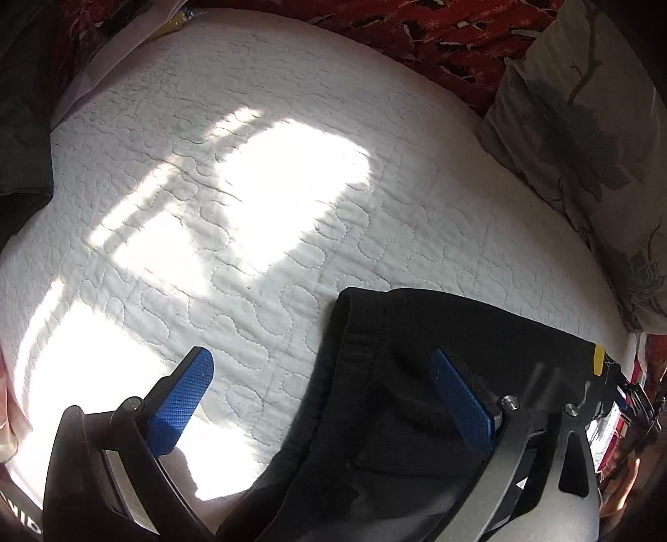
Input: distance from camera to the white quilted mattress at pixel column 249, row 199, in millimetres?
Output: 184 millimeters
Input: Depth reading at point column 303, row 284, in millimetres?
Output: 177 millimeters
Input: What's the depth of point column 349, row 229 in this frame, in millimetres?
Output: 193 millimeters
Input: Which is nearer to us in this shot, point column 300, row 397 or point column 510, row 309?
Output: point column 300, row 397
Input: Looking at this photo, what's the depth of point column 503, row 217, in millimetres?
Output: 234 millimeters
Input: Let me know the depth of point column 243, row 480. (in millimetres)
Output: 134 millimeters
Input: Give me the range from the camera to point column 483, row 227. (in millimetres)
Output: 222 millimeters
Input: Give me the direct distance from point column 349, row 229 to the white quilted mattress at pixel column 249, row 199. (in millimetres)
Output: 79 millimeters
